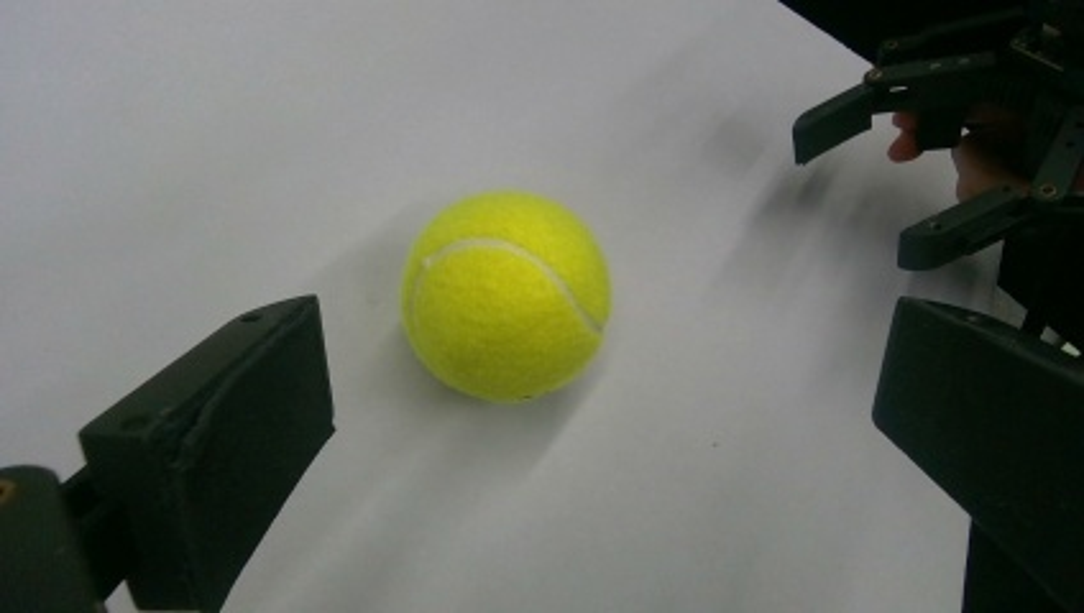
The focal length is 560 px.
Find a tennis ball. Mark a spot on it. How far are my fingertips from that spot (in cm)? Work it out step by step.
Where the fingertips would meet: pixel (589, 343), depth ≈ 11.4 cm
Tennis ball: pixel (507, 277), depth ≈ 14.7 cm
Forward = object depth − fingertip depth = 14.7 − 11.4 = 3.3 cm
Right of the fingertips ≈ -1.9 cm
Down from the fingertips ≈ -1.5 cm
Distance = √(forward² + right² + down²) = √(3.3² + (-1.9)² + (-1.5)²) = 4.1 cm
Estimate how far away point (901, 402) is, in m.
0.086
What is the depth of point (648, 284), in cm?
24.4
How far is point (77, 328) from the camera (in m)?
0.166
